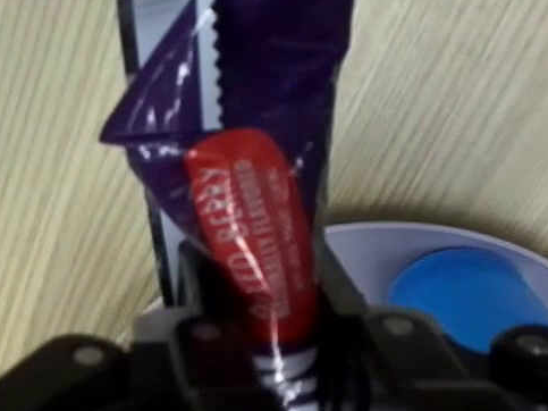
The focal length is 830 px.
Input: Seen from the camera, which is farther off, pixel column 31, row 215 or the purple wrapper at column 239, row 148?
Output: pixel column 31, row 215
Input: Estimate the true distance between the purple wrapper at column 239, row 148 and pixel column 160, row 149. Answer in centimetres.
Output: 1.3
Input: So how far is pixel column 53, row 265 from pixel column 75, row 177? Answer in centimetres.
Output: 4.4
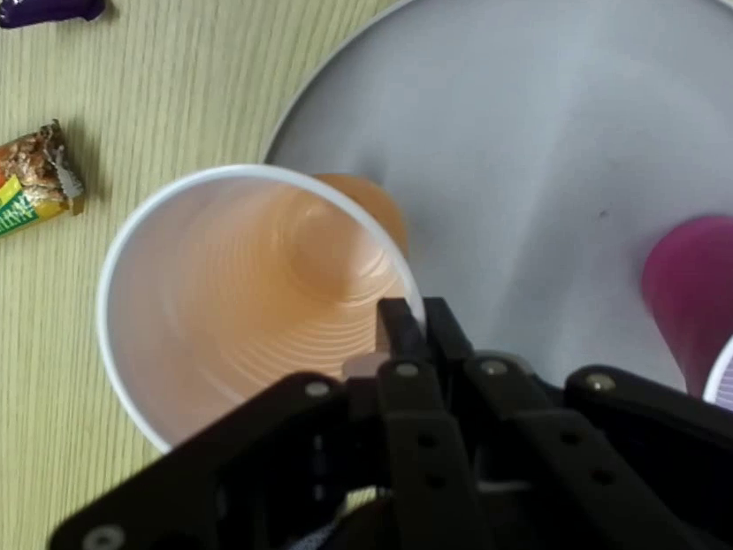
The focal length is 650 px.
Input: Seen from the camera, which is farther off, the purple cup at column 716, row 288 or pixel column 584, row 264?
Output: pixel column 584, row 264
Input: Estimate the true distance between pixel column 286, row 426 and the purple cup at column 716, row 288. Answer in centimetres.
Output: 16.3
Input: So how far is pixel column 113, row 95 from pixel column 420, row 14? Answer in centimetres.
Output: 15.5
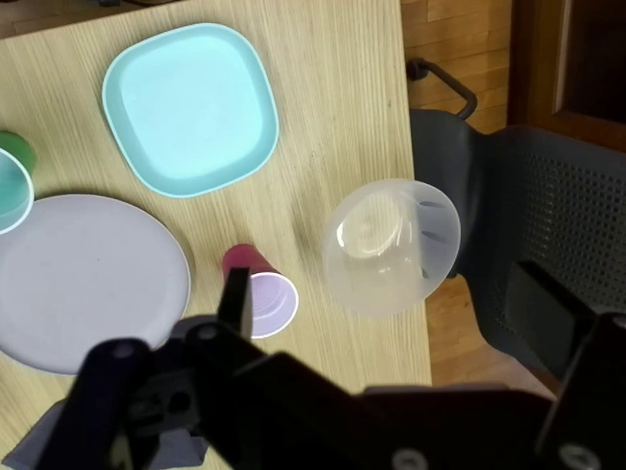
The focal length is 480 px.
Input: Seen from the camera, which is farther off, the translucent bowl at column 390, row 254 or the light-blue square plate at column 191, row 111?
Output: translucent bowl
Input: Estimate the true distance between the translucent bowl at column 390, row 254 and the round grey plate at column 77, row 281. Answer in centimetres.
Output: 45.1
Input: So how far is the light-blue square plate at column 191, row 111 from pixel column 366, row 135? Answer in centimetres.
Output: 23.5
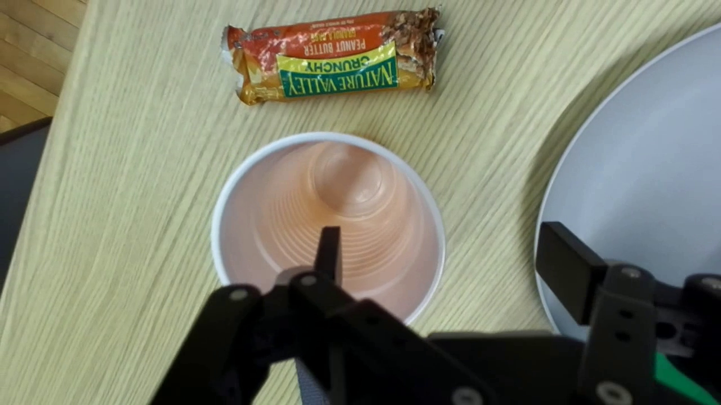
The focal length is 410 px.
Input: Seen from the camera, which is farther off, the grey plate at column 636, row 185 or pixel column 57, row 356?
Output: pixel column 57, row 356
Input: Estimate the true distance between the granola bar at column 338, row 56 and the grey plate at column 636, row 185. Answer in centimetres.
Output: 20.3
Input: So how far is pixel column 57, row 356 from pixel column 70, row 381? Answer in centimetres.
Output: 2.5
